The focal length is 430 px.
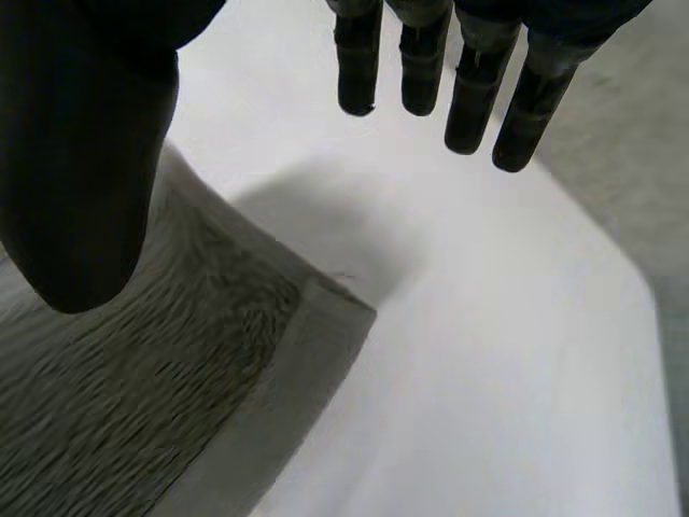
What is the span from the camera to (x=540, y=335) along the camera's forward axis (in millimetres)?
303

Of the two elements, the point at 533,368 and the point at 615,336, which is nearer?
the point at 533,368

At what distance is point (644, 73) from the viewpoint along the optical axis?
1.482 ft

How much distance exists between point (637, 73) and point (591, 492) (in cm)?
43.1

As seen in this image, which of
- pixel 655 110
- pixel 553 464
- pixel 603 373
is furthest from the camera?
pixel 655 110

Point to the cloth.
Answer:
(130, 400)

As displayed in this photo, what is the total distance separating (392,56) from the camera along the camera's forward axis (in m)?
0.481

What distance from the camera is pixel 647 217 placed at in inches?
20.08

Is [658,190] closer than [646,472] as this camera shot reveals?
No

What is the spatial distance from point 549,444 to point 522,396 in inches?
1.15

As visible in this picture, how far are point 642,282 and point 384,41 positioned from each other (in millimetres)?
432

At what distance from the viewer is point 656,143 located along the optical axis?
473 millimetres

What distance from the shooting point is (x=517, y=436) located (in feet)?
0.761

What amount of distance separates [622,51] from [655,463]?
1.331 ft

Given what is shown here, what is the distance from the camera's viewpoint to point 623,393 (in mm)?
335

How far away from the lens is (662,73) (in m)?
0.444

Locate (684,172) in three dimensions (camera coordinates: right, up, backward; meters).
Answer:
(0.386, 0.092, -0.472)

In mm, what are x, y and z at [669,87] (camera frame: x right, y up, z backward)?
(349, 178, -446)
